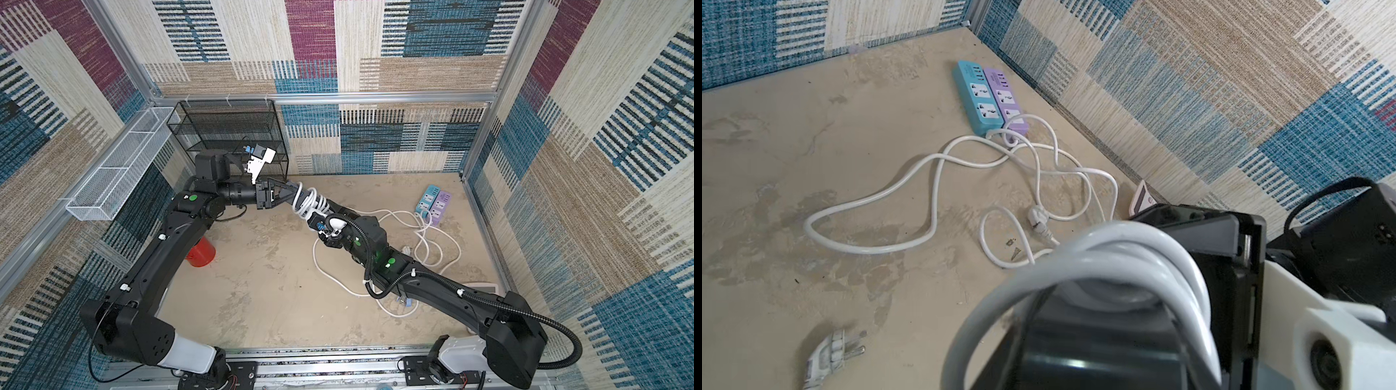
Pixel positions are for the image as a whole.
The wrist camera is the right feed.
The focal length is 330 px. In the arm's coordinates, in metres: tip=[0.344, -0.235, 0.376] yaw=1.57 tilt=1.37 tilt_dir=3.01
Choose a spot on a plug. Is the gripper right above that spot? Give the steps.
Plug: at (835, 356)
Spot straight below the gripper: (1097, 333)
Error right in the image ≈ -0.080 m
Error up in the image ≈ 0.085 m (measured in the arm's xy plane; from this camera angle, the point appears below the landing spot)
Image right, in the arm's axes = (cos(yaw), sin(yaw)) = (cos(1.57), sin(1.57)) = (0.001, 1.000)
Image up, in the arm's axes = (-sin(yaw), cos(yaw)) = (-1.000, 0.001)
Move = error right * image right + error up * image up = -0.080 * (0.001, 1.000) + 0.085 * (-1.000, 0.001) = (-0.085, -0.080) m
Target = tip + move = (0.344, -0.235) + (-0.085, -0.080) = (0.259, -0.315) m
Length of the move = sqrt((-0.085)^2 + (-0.080)^2) = 0.117 m
Lined up (within 0.02 m)? 0.117 >= 0.02, so no
